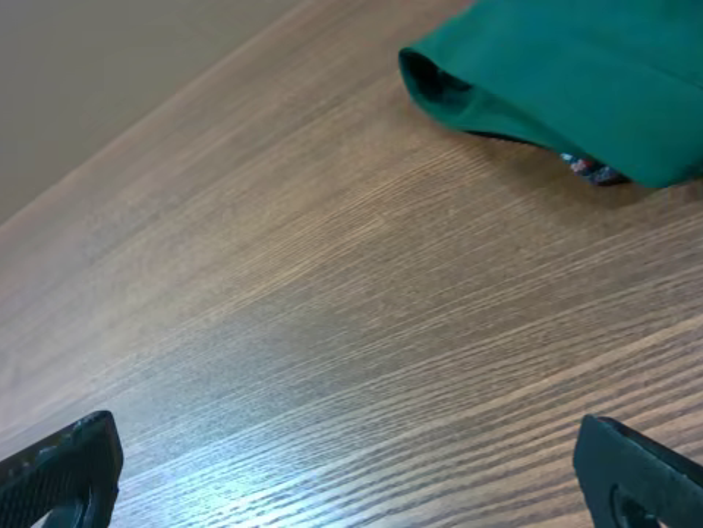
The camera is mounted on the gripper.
How much higher or lower than the tool line is the green cloth at (674, 88), as seen by the wrist camera?
=> up 5.7 centimeters
In gripper-forward terms, how far away is the green cloth at (674, 88) from the tips?
=> 12.4 centimeters
Where does the green cloth at (674, 88) sit laterally compared with the fingertips?
=> right 12.2 centimeters
